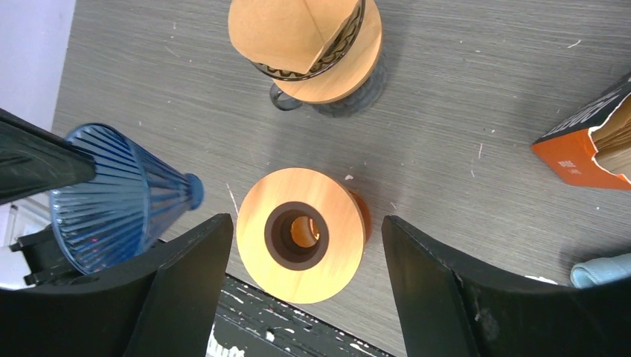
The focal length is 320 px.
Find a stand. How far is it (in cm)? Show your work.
Position in the image: (331, 212)
Edges: (241, 206), (359, 265)
Size in pixels = √((359 − 241)² + (265 − 206)²) = 132 px
Actual size ≈ 12.0 cm
Distance from the camera = focal length × actual size / size in pixels = 320 × 12.0 / 132 = 29.1 cm
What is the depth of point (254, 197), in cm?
29.8
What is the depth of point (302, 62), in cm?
23.9
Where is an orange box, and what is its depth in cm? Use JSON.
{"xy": [588, 144], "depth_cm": 22.3}
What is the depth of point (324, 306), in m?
0.424
